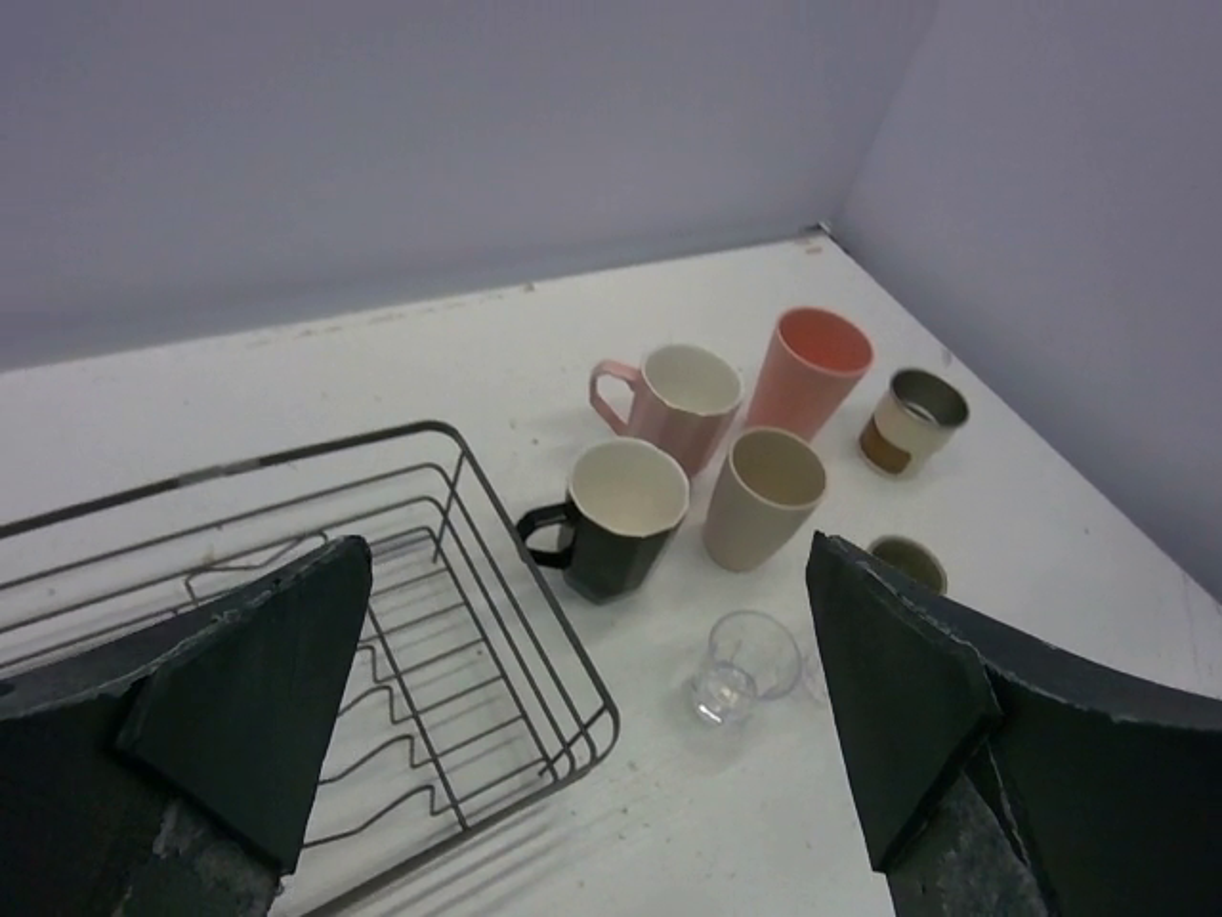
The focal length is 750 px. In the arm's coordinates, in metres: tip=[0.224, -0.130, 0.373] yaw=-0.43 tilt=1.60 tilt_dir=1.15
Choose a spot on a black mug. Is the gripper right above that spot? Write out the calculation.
Black mug: at (621, 511)
Going straight down, the gripper lands: below the image
Offset right in the image: about 0.062 m
Offset up in the image: about 0.245 m
Image right, in the arm's axes = (cos(yaw), sin(yaw)) = (cos(-0.43), sin(-0.43)) = (0.909, -0.417)
Image up, in the arm's axes = (-sin(yaw), cos(yaw)) = (0.417, 0.909)
Move = offset right * image right + offset up * image up = 0.062 * (0.909, -0.417) + 0.245 * (0.417, 0.909) = (0.159, 0.197) m
Target = tip + move = (0.224, -0.130) + (0.159, 0.197) = (0.383, 0.067) m
Distance to move = sqrt(0.159^2 + 0.197^2) = 0.253 m
Lined up (within 0.02 m)? 0.253 >= 0.02, so no
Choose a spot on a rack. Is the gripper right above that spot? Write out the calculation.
Rack: at (478, 707)
Going straight down, the gripper lands: below the image
Offset right in the image: about -0.016 m
Offset up in the image: about 0.139 m
Image right, in the arm's axes = (cos(yaw), sin(yaw)) = (cos(-0.43), sin(-0.43)) = (0.909, -0.417)
Image up, in the arm's axes = (-sin(yaw), cos(yaw)) = (0.417, 0.909)
Move = offset right * image right + offset up * image up = -0.016 * (0.909, -0.417) + 0.139 * (0.417, 0.909) = (0.043, 0.133) m
Target = tip + move = (0.224, -0.130) + (0.043, 0.133) = (0.267, 0.003) m
Distance to move = sqrt(0.043^2 + 0.133^2) = 0.140 m
Lined up (within 0.02 m)? 0.140 >= 0.02, so no
